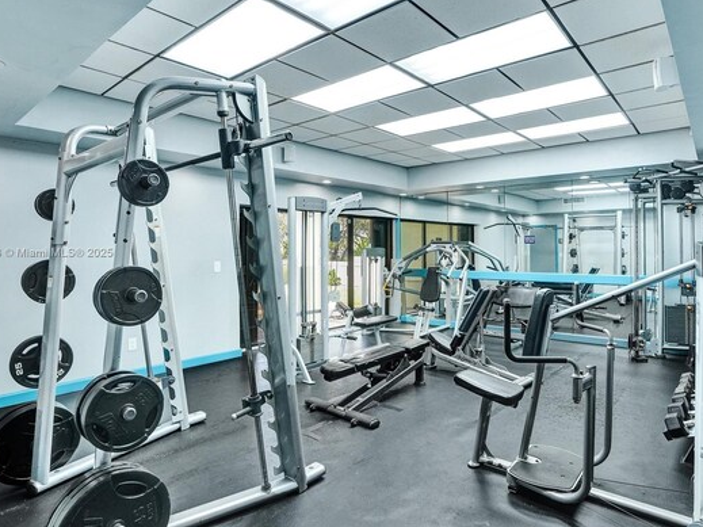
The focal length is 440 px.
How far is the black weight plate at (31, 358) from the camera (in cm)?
248.8
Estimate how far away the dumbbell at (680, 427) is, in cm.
234.2
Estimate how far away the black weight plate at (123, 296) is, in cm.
163.7
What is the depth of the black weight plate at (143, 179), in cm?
168.1
